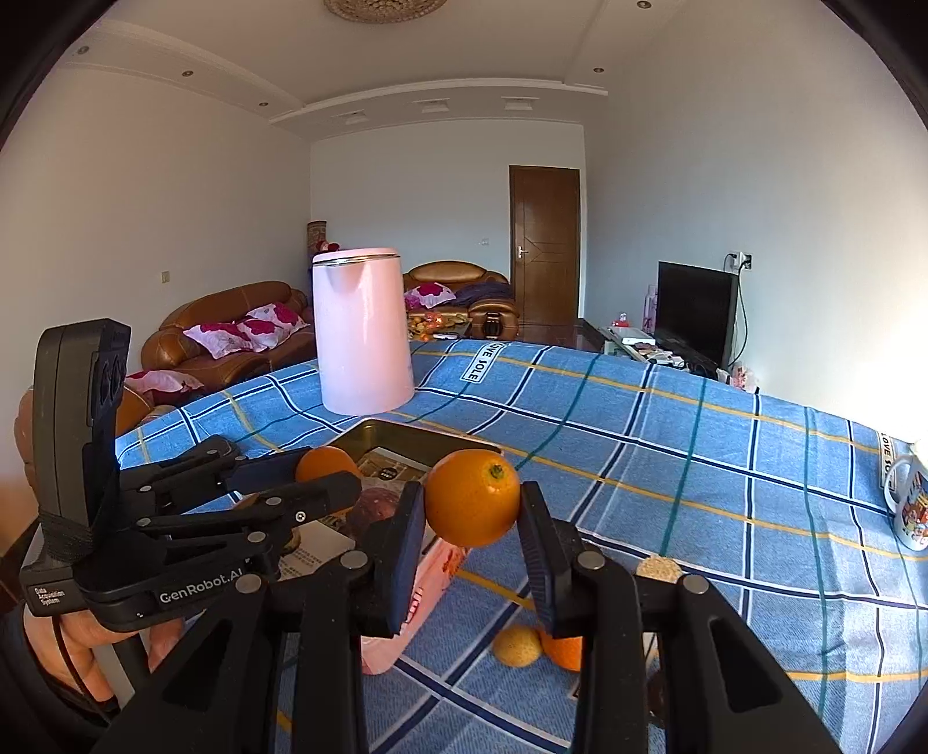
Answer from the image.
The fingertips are 11.4 centimeters off the table.
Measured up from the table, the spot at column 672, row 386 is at 4.8 centimeters.
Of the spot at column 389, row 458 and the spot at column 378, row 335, the spot at column 389, row 458 is lower.
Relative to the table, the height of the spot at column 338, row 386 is 3.2 centimeters.
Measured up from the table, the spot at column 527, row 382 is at 2.3 centimeters.
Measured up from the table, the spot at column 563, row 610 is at 13.1 centimeters.
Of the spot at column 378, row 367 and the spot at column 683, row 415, the spot at column 378, row 367 is higher.
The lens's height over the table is 20.1 centimeters.
